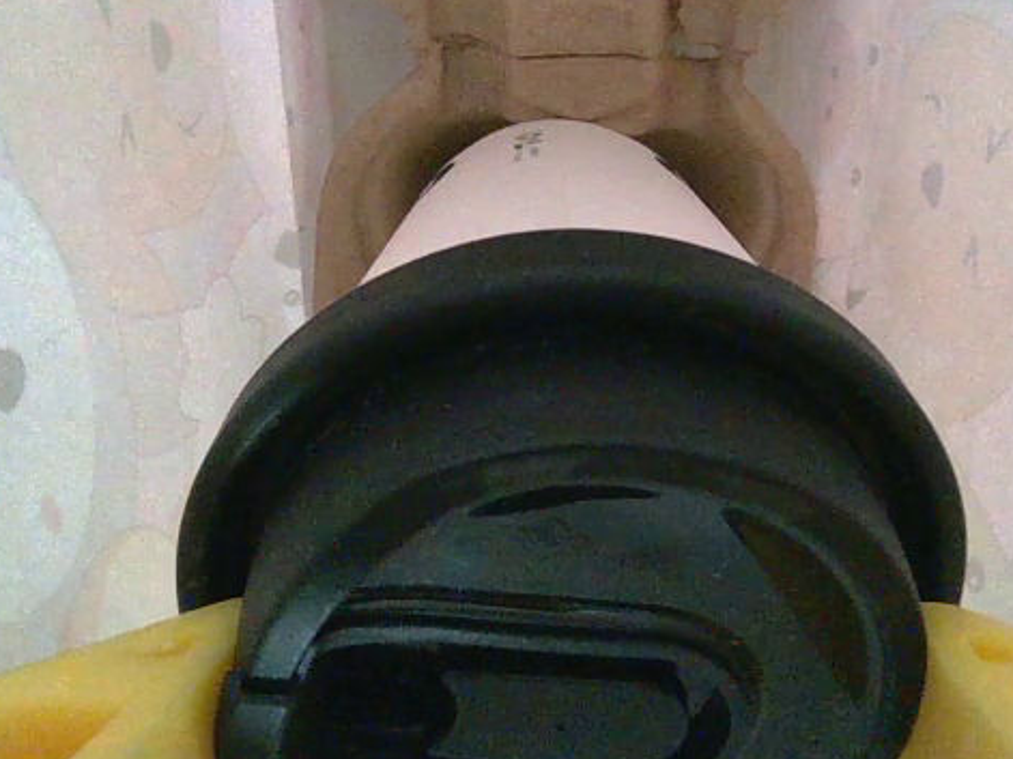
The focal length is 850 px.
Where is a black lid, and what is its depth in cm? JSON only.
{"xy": [581, 521], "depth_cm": 6.6}
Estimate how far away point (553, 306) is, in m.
0.074
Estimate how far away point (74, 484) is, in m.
0.102
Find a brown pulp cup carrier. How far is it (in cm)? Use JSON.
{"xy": [644, 7], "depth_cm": 17.4}
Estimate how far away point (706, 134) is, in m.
0.188
